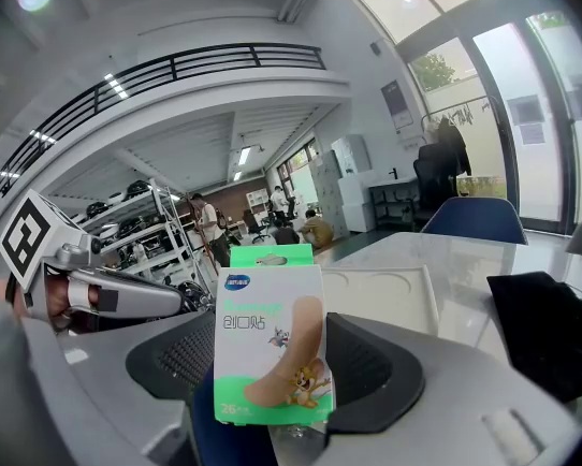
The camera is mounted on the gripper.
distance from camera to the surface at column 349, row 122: 2.6 m
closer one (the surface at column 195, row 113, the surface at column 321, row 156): the surface at column 195, row 113
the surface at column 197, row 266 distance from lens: 2.3 m
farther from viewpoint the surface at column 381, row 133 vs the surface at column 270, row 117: the surface at column 270, row 117
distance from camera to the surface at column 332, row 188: 3.2 m
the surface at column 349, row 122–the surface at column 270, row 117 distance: 1.6 m
